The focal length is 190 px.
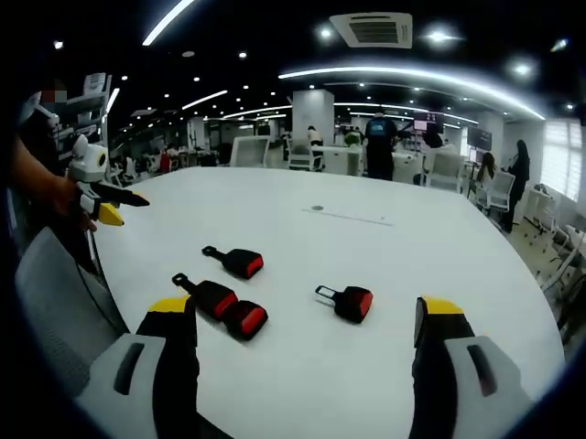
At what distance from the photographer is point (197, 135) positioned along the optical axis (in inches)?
224.10

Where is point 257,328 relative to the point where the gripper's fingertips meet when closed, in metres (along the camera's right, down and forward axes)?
(-0.059, 0.091, 0.099)

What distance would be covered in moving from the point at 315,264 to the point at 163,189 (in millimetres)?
1175

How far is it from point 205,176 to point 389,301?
4.735ft

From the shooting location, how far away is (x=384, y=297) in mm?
278

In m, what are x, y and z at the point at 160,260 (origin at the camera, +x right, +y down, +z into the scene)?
(-0.333, 0.108, 0.370)

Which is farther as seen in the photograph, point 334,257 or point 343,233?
point 343,233

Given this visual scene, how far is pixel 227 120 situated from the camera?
19.422ft

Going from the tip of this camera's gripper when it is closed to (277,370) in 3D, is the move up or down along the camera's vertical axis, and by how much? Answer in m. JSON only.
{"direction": "down", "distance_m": 0.124}

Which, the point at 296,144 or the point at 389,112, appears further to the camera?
the point at 389,112

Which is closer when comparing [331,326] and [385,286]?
[331,326]

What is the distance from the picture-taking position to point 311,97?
16.650 feet

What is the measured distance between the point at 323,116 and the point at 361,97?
1.752 m

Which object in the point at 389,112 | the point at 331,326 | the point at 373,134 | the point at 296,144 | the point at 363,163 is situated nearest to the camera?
the point at 331,326

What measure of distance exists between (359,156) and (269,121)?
399.0 centimetres

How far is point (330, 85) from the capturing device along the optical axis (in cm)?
492.6

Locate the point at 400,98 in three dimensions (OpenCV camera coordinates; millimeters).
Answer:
(3361, -3879, 4865)

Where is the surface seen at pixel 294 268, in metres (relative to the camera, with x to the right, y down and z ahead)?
(-0.009, 0.102, 0.363)

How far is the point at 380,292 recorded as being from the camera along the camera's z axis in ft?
0.951

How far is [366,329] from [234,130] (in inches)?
275.96

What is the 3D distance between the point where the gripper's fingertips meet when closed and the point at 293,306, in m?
0.170

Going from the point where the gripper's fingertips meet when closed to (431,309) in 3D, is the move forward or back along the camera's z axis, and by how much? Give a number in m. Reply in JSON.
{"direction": "back", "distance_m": 0.055}

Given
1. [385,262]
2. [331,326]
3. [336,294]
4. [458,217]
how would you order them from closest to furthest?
[331,326] < [336,294] < [385,262] < [458,217]

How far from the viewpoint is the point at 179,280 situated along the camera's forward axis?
307 mm

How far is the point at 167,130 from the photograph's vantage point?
5.266 meters

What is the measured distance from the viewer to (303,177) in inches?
43.03

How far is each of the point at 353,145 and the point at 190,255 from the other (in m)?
3.736
